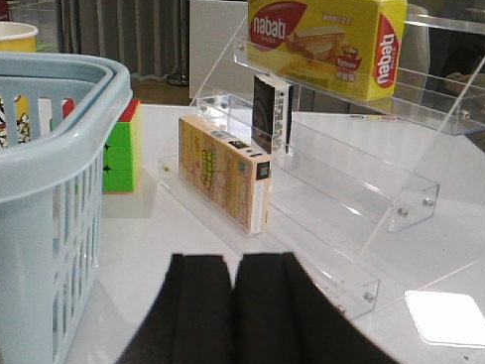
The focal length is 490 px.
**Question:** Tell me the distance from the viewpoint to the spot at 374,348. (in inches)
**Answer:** About 3.2 in

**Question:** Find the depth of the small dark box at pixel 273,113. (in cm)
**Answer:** About 49.1 cm

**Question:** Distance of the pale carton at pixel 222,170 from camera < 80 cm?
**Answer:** Yes

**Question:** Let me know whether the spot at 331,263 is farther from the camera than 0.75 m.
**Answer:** No

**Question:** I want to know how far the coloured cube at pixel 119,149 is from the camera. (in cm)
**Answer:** About 55.0 cm

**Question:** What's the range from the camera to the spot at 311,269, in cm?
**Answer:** About 46.1 cm

